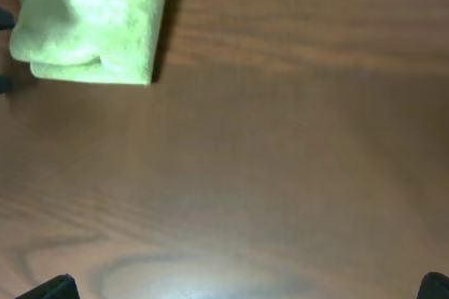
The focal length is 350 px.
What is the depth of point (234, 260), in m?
0.294
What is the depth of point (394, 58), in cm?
29.0
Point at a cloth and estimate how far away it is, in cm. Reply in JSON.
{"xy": [85, 33], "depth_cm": 33.1}
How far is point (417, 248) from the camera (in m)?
0.258
